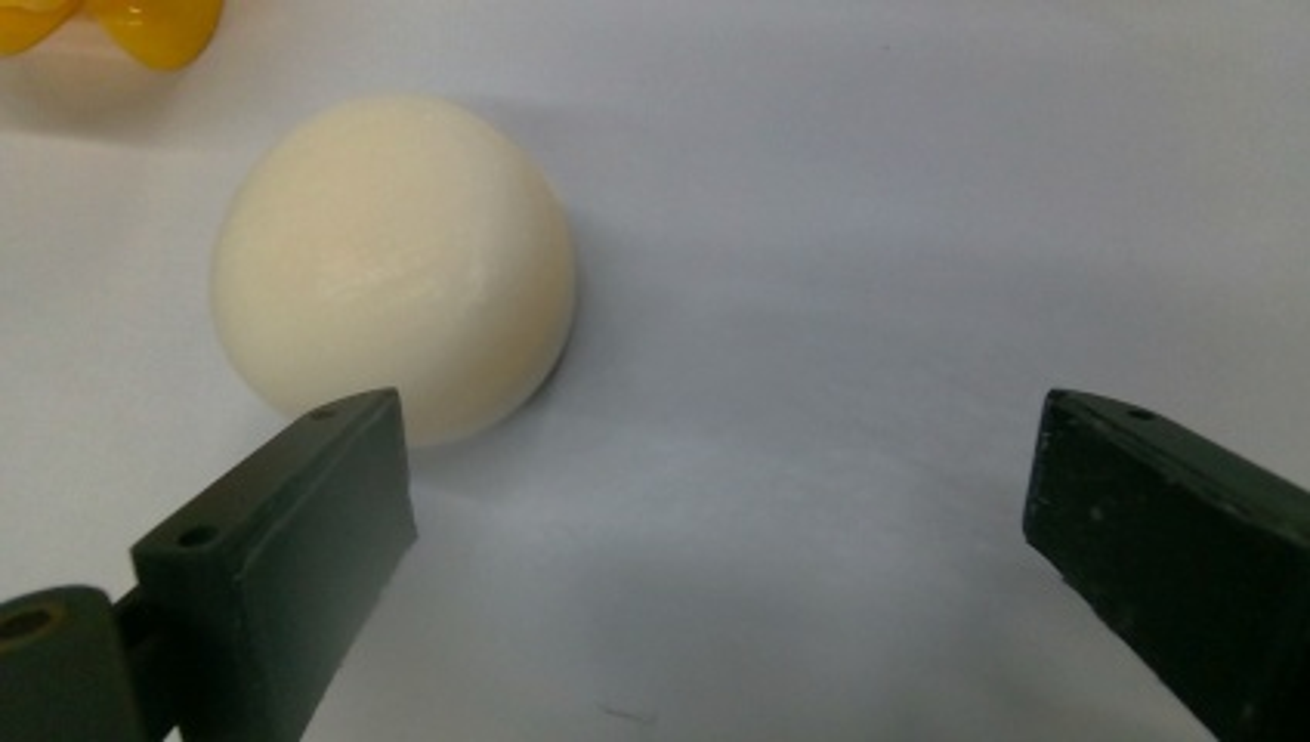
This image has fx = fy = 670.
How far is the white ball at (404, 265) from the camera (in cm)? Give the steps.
True span ≈ 6.5 cm
Edges: (228, 224), (573, 306)
Apparent span = √((573 - 228)² + (306 - 224)²) = 355 px
Depth = focal length · true span / apparent span = 670 · 6.5 / 355 = 12.3 cm
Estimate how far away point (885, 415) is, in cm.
12.9
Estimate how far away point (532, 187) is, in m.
0.121
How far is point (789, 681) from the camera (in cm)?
12.3
